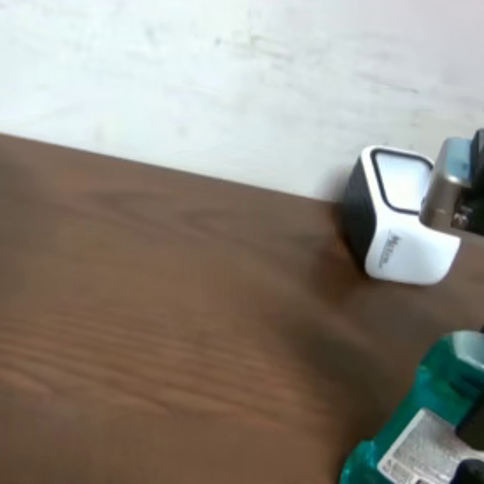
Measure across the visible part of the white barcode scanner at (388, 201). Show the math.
Physical size ≈ 14.1 cm
Opposite edges: (369, 147), (417, 283)
Apparent size = √((417 − 369)² + (283 − 147)²) = 144 px
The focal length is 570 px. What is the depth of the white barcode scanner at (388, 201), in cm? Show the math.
Distance from the camera = focal length × physical size ÷ apparent size = 570 × 14.1 ÷ 144 = 55.8 cm
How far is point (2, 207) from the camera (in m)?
0.502
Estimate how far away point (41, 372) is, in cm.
36.4
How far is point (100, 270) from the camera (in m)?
0.461
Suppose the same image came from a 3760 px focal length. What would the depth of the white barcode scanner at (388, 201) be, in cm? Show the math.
Distance from the camera = focal length × physical size ÷ apparent size = 3760 × 14.1 ÷ 144 = 368.2 cm
